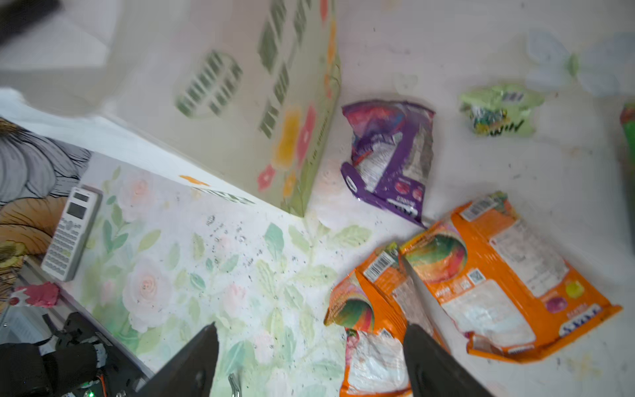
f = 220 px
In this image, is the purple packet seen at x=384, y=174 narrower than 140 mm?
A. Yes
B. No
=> A.
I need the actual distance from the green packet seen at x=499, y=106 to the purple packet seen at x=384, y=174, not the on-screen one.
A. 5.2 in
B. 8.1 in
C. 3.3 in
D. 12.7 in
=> A.
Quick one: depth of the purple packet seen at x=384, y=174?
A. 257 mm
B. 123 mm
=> A.
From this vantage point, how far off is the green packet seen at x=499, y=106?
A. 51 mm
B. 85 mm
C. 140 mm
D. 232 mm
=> D.
